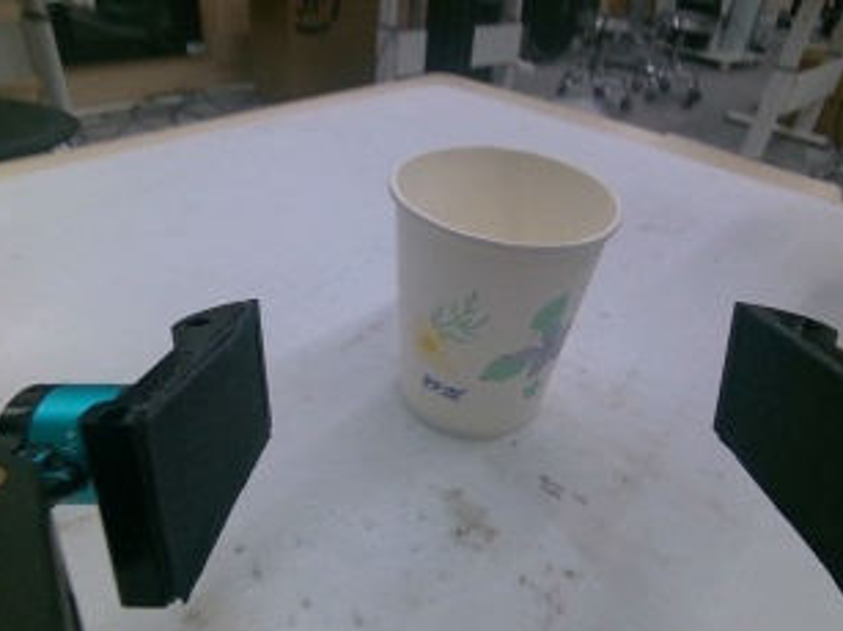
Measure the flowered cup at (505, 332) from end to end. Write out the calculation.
Physical span ≈ 9.7 cm
Endpoints: (505, 149), (505, 432)
Span in the image = 432 − 149 = 283 px
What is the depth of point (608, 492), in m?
0.19
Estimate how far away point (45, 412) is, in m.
0.08
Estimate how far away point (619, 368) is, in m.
0.25
